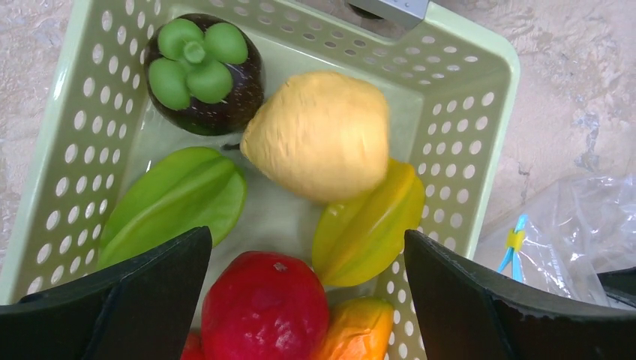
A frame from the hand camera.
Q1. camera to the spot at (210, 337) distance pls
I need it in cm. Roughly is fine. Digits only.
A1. 17

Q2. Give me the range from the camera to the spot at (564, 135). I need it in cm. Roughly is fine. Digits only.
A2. 30

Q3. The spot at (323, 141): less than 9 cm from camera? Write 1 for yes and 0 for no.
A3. 0

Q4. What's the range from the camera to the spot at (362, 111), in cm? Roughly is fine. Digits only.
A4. 16

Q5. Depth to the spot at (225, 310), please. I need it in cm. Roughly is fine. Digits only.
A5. 16

